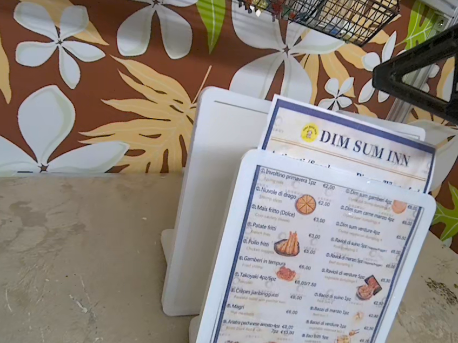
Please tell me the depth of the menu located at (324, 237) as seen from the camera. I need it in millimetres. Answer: 275mm
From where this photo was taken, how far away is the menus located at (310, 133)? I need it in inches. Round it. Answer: 10in
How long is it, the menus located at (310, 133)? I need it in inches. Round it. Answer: 5in
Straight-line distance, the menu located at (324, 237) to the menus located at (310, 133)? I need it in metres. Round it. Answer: 0.07m
